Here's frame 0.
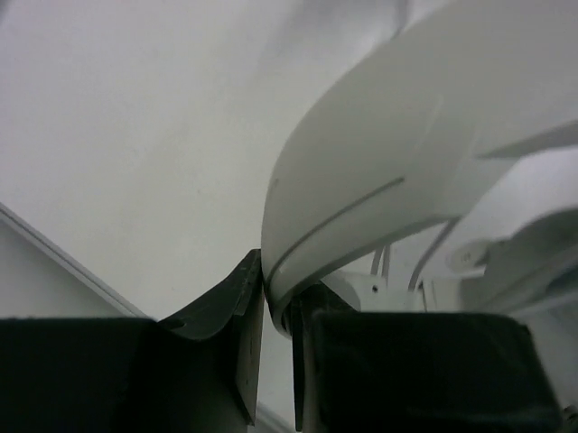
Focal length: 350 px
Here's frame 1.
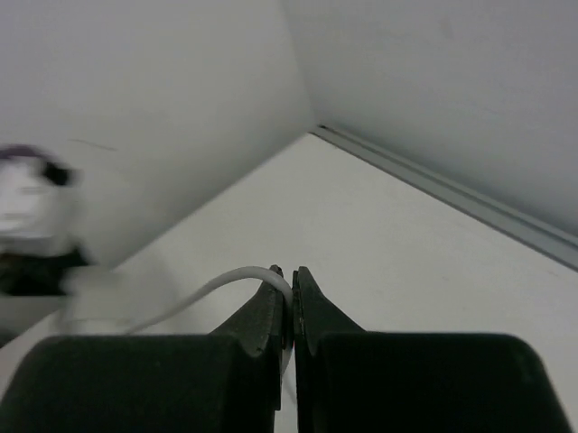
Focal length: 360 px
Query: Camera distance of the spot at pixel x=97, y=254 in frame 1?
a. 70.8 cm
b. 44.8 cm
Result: a
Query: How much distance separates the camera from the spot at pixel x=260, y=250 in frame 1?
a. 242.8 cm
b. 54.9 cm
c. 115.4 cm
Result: b
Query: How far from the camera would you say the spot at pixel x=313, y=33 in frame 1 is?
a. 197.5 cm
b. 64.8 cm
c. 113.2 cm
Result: b
